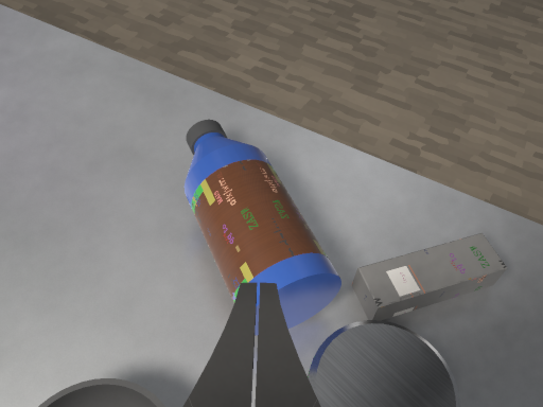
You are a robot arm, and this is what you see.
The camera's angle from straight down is 38°.
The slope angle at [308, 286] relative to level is 90°.
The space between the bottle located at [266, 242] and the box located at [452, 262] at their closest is 2.0 centimeters.
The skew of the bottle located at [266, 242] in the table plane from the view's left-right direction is 65°.
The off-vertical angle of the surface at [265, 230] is 84°.
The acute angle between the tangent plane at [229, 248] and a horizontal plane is 52°.
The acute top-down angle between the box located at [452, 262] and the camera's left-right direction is 19°.
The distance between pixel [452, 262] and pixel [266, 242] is 13.5 centimeters.
